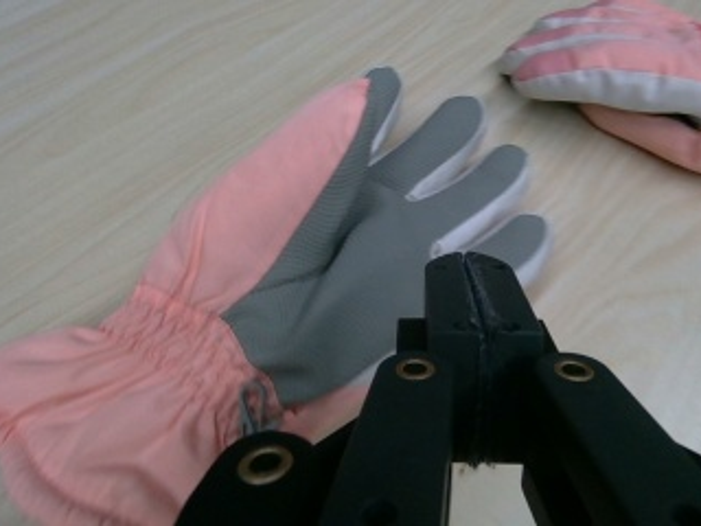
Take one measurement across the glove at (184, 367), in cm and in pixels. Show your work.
Real size ≈ 19.1 cm
Opposite edges: (13, 497), (473, 150)
Size in the image = sqrt((473 - 13)^2 + (497 - 150)^2) = 576 px
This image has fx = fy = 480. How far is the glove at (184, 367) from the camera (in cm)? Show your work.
Depth = focal length * real size / size in the image = 480 * 19.1 / 576 = 15.9 cm
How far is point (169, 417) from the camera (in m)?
0.13
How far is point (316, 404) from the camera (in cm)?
15.0
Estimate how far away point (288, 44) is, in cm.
26.3
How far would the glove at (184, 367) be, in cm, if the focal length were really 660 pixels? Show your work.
Depth = focal length * real size / size in the image = 660 * 19.1 / 576 = 21.9 cm
